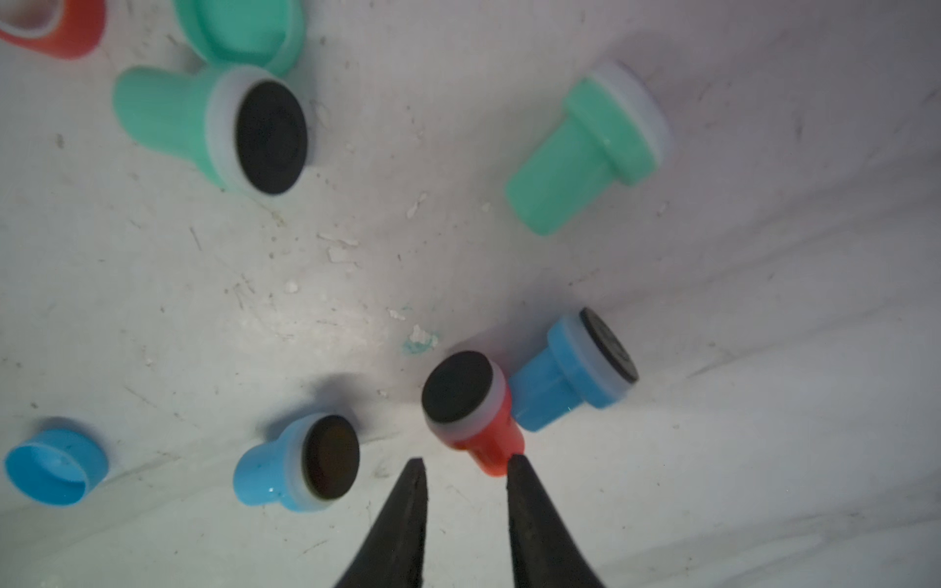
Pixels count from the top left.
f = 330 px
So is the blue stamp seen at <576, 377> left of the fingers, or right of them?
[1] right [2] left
[1] right
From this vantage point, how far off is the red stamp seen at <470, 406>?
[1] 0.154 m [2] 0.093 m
[2] 0.093 m
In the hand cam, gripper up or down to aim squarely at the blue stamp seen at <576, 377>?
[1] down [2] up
[2] up
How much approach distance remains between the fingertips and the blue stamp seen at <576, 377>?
0.006 m.
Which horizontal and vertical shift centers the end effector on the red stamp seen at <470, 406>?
0.001 m to the right, 0.018 m up.
